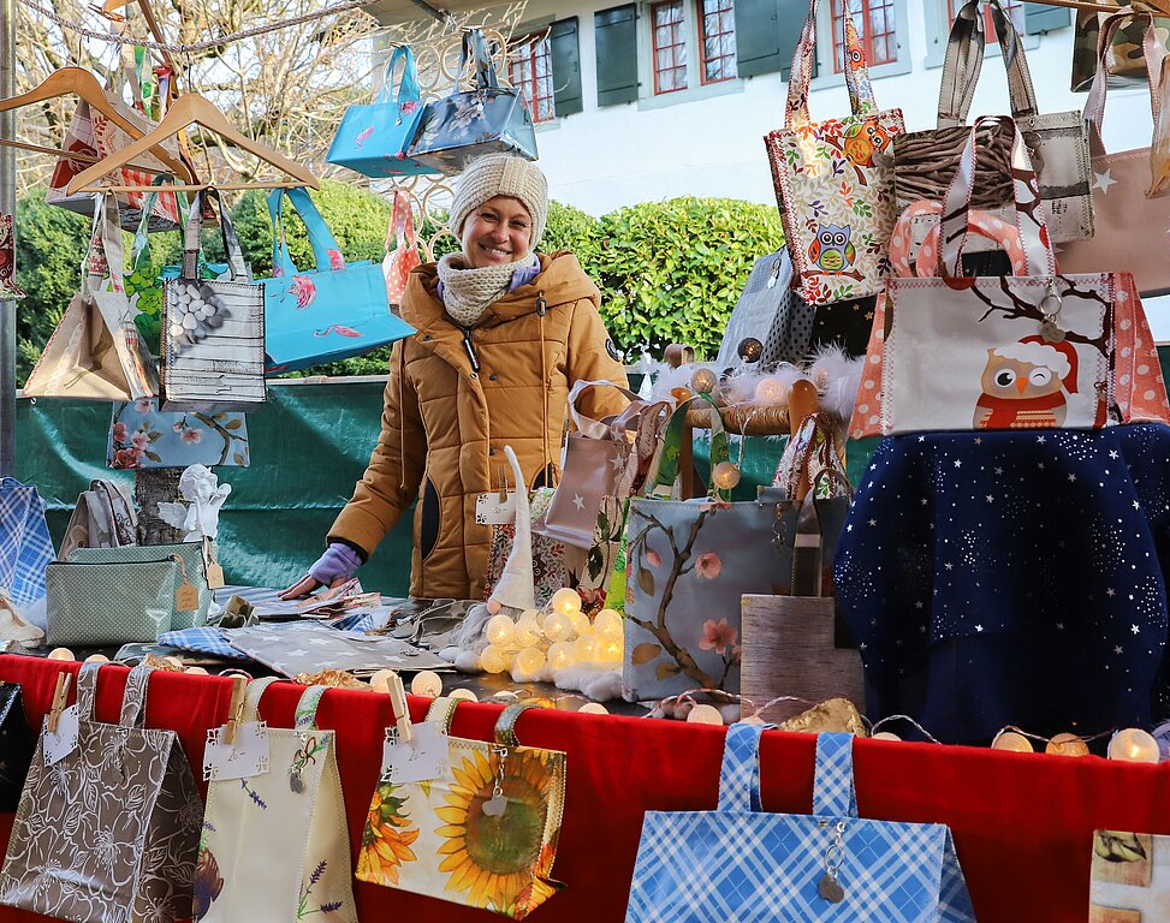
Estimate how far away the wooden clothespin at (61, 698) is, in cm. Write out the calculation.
Endpoints: (65, 672), (52, 733)
Real span ≈ 8.4 cm
Apparent span = sqrt((65 - 52)^2 + (733 - 672)^2) = 62 px
Focal length ≈ 1160 px
Distance = focal length * real span / apparent span = 1160 * 8.4 / 62 = 157.2 cm
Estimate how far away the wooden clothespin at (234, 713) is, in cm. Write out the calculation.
Endpoints: (241, 675), (230, 743)
Real span ≈ 8.2 cm
Apparent span = sqrt((241 - 230)^2 + (743 - 675)^2) = 69 px
Distance = focal length * real span / apparent span = 1160 * 8.2 / 69 = 137.9 cm
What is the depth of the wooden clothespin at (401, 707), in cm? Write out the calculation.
Endpoints: (391, 672), (408, 742)
Real span ≈ 7.7 cm
Apparent span = sqrt((408 - 391)^2 + (742 - 672)^2) = 72 px
Distance = focal length * real span / apparent span = 1160 * 7.7 / 72 = 124.1 cm
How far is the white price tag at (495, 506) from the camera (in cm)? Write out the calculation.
Endpoints: (475, 509), (515, 509)
Real span ≈ 6.9 cm
Apparent span = 515 - 475 = 40 px
Distance = focal length * real span / apparent span = 1160 * 6.9 / 40 = 200.1 cm
